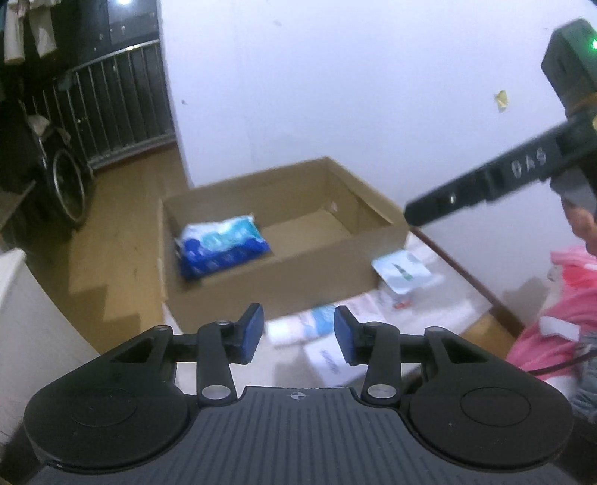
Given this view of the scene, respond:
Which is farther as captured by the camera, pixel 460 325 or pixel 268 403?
pixel 460 325

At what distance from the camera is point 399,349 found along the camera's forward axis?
0.086 metres

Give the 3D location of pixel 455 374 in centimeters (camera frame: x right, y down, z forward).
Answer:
(4.2, 3.1, 6.6)

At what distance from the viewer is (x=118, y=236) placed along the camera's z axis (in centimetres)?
130.4

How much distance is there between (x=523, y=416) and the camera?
0.045 meters

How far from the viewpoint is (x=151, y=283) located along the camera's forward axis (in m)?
1.072

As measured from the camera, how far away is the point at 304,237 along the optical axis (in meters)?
0.470

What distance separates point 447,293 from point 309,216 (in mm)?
273

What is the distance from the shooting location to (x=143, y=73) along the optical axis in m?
1.494

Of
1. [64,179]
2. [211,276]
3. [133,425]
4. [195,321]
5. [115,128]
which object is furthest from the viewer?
[115,128]

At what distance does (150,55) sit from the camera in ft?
4.660

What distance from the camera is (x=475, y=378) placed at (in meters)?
0.062

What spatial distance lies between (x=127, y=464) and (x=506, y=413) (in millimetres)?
83

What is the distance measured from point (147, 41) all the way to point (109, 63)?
31.3 cm

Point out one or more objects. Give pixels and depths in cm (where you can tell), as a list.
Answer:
- pink sleeve [561, 314]
- white packet [401, 270]: 31.8 cm
- metal railing [123, 100]: 155.9 cm
- open cardboard box [328, 257]: 30.9 cm

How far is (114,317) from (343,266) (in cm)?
102.5

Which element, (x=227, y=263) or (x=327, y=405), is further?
(x=227, y=263)

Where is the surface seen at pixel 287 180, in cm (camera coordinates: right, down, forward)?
(-2.4, -13.5, 47.5)
